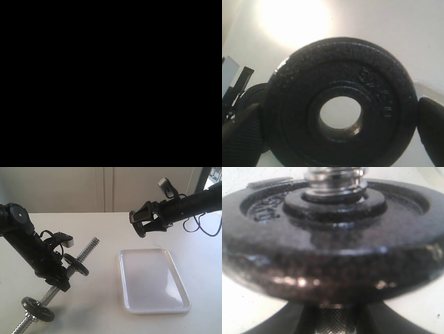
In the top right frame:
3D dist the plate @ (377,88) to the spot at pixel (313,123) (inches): 1.4
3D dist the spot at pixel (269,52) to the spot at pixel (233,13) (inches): 22.4
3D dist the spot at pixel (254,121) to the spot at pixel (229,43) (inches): 34.9
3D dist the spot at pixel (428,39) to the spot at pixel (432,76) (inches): 1.9
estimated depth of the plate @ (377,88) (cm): 9.6
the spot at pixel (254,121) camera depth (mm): 92
